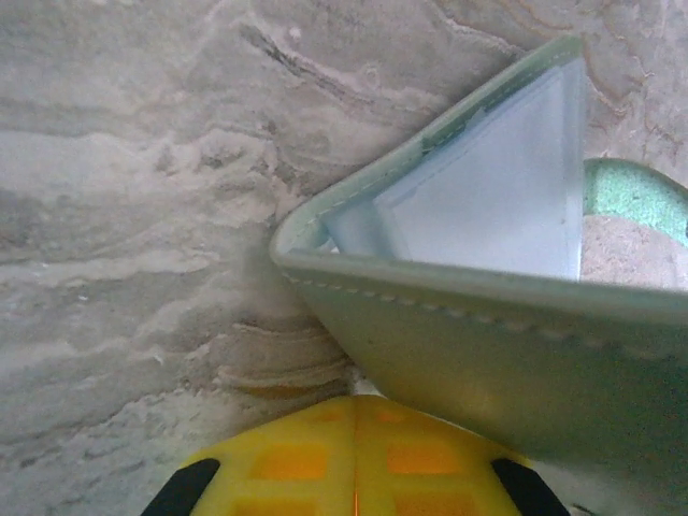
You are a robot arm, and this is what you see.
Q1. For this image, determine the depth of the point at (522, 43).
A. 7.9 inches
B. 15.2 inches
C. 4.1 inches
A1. C

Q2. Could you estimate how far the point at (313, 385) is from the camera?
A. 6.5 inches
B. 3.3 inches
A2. B

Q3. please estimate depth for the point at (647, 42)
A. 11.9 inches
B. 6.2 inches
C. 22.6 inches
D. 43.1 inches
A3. B

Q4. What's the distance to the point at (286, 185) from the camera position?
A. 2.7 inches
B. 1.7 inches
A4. A

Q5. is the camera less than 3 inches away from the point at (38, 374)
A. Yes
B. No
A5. A

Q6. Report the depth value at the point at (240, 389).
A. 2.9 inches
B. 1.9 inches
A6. A

